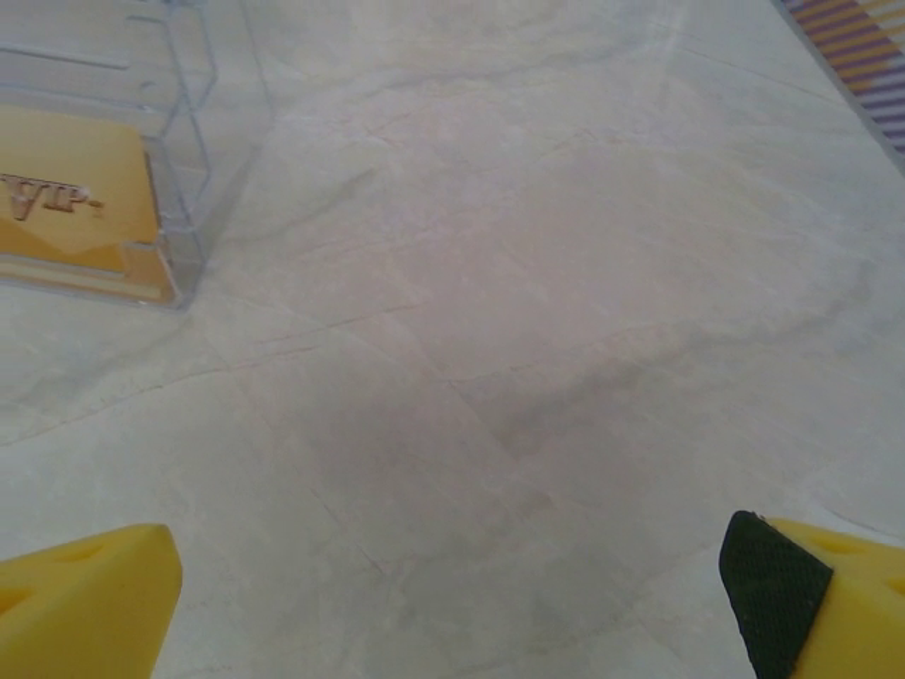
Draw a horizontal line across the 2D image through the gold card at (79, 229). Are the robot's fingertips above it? no
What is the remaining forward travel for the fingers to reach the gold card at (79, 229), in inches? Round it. 4 inches
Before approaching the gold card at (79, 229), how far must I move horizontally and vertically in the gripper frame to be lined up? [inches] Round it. 5 inches left and 1 inch up
